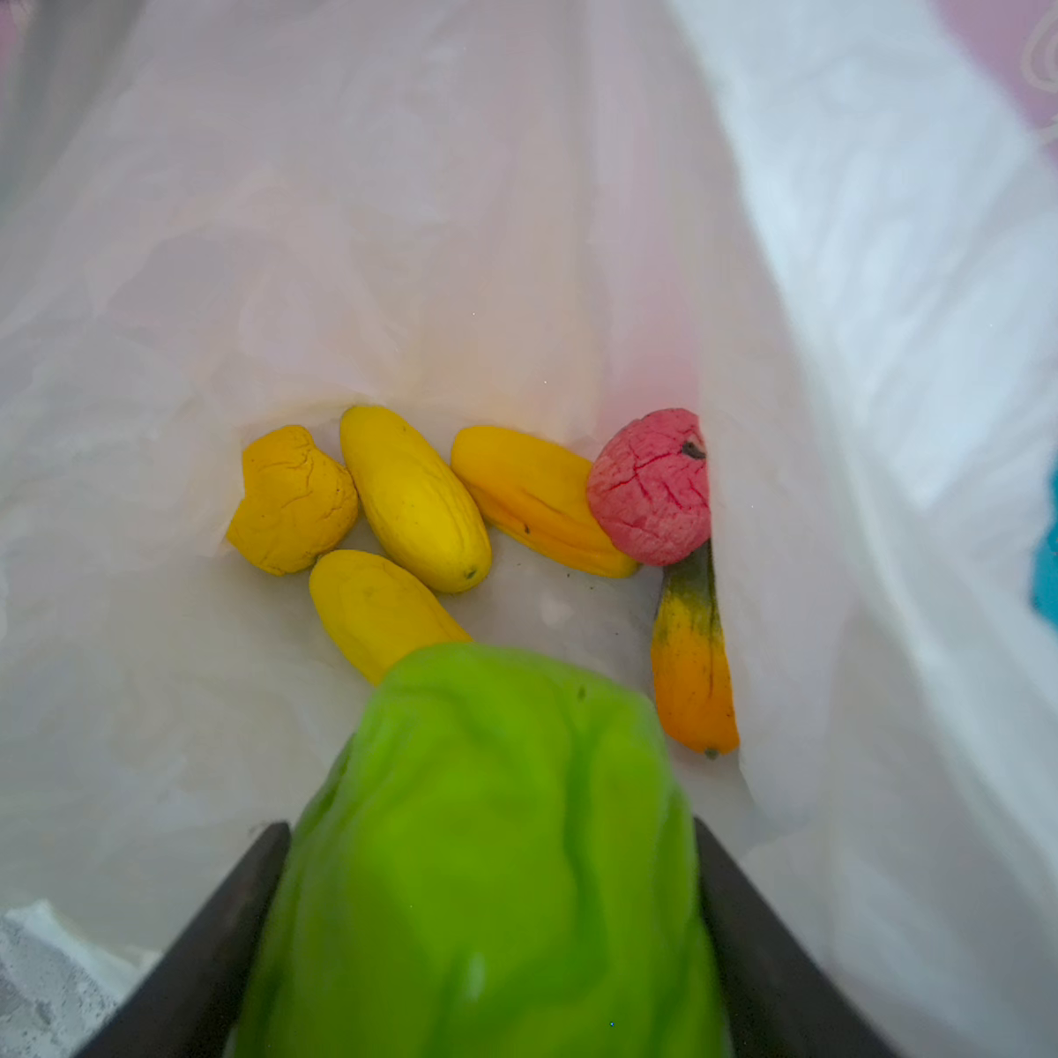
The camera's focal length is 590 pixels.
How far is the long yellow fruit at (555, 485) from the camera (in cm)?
31.5
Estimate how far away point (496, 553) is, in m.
0.355
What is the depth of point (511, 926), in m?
0.063
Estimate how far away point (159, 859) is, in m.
0.254
